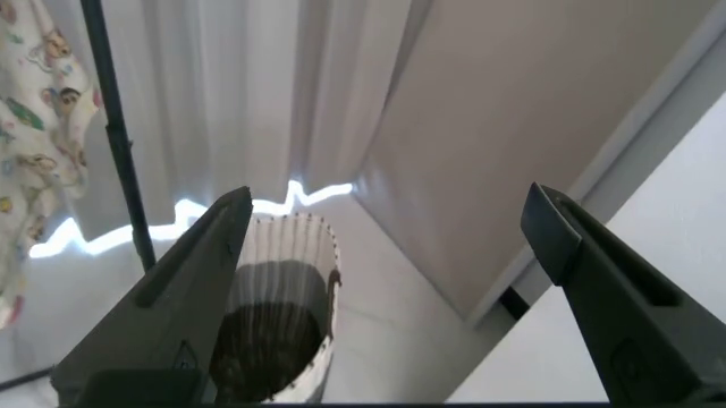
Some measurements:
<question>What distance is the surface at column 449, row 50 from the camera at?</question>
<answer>~4.1 feet</answer>
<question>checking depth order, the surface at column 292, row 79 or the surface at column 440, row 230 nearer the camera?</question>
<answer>the surface at column 292, row 79</answer>
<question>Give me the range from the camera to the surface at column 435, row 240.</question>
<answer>~4.8 feet</answer>
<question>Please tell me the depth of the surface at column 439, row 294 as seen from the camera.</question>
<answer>~5.0 feet</answer>
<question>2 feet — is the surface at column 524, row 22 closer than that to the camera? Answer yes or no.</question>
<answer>no</answer>
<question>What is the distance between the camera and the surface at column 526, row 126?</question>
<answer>~3.6 feet</answer>
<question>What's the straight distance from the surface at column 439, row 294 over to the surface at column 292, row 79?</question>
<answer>~3.3 feet</answer>
